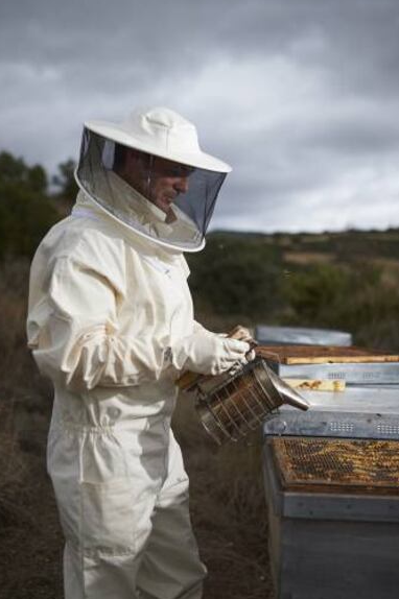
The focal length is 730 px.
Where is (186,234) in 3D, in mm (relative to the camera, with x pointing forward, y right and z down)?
(2923, -52, -260)

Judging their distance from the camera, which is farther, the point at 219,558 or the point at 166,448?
the point at 219,558

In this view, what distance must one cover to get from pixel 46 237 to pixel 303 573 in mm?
1463

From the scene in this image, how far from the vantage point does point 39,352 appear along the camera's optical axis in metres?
2.56

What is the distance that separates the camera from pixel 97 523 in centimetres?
264

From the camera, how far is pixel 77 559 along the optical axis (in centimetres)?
271

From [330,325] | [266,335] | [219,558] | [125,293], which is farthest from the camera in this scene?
[330,325]

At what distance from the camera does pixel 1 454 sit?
189 inches

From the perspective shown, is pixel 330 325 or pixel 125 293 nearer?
pixel 125 293

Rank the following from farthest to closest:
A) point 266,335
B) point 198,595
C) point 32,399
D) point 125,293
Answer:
point 32,399 > point 266,335 > point 198,595 > point 125,293

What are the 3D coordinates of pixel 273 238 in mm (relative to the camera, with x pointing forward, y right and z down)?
(22927, 2304, -1912)

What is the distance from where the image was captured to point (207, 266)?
16480mm

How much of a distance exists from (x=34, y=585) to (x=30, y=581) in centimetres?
4

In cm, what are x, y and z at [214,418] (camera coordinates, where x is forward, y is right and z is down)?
(268, 6, 44)

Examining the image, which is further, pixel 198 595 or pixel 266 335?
pixel 266 335

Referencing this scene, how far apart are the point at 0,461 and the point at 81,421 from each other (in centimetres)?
242

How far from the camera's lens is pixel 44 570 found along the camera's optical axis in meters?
4.19

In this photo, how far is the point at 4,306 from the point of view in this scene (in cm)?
904

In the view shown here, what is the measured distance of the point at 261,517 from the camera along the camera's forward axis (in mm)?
5150

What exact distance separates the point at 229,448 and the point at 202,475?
0.31 metres

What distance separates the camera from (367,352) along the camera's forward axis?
407 cm

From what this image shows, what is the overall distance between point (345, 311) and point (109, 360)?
8.66m

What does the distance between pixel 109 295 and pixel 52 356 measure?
286mm
